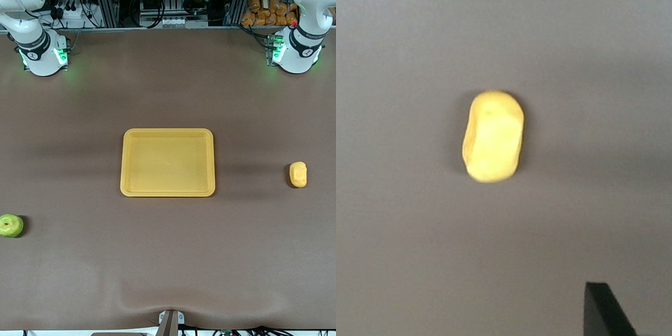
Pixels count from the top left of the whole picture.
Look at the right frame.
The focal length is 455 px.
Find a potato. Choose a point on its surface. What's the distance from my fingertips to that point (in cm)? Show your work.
Where the fingertips would meet: pixel (451, 312), depth: about 16.4 cm
Potato: pixel (495, 138), depth: about 41.7 cm
Forward = object depth - fingertip depth = 41.7 - 16.4 = 25.3 cm
Right of the fingertips: about 2.5 cm
Down from the fingertips: about -6.4 cm
Straight-line distance = sqrt(forward^2 + right^2 + down^2) = sqrt(25.3^2 + 2.5^2 + (-6.4)^2) = 26.2 cm
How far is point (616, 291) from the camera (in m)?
0.503
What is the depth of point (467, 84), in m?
0.451
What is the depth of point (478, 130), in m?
0.417
